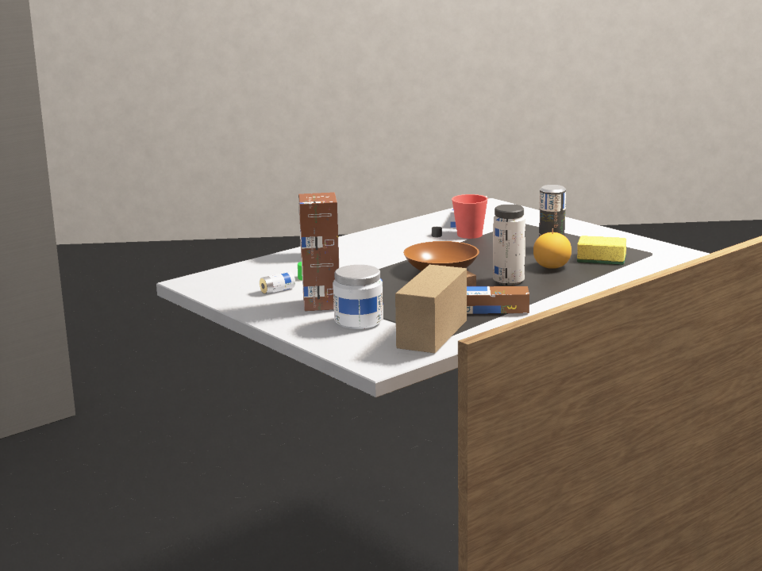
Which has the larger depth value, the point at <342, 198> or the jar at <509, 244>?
the point at <342, 198>

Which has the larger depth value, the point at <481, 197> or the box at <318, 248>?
the point at <481, 197>

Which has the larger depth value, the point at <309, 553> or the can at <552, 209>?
the point at <309, 553>

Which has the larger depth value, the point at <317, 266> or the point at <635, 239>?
the point at <635, 239>

